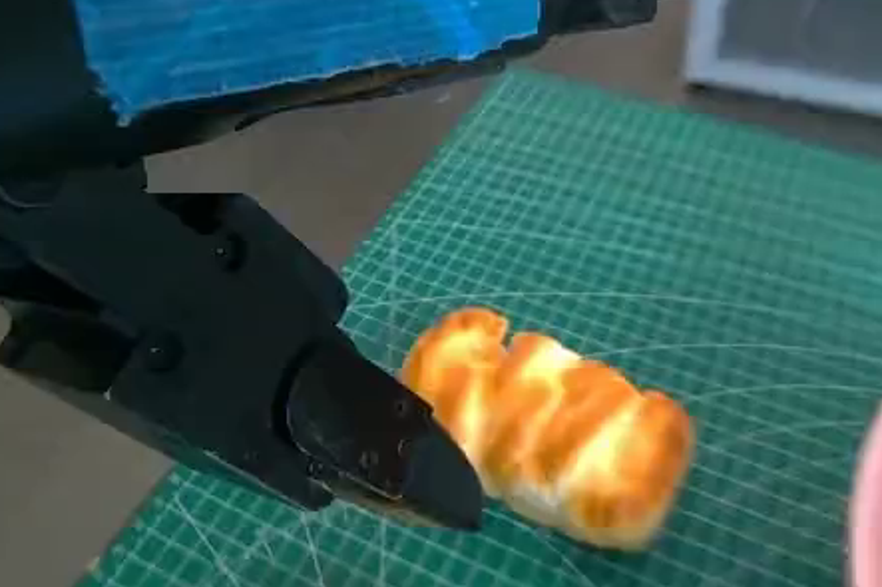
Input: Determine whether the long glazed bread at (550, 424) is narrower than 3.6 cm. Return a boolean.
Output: false
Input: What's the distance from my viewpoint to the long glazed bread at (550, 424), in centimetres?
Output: ~27.3 cm
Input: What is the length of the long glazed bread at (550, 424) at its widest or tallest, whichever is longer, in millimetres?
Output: ~110 mm
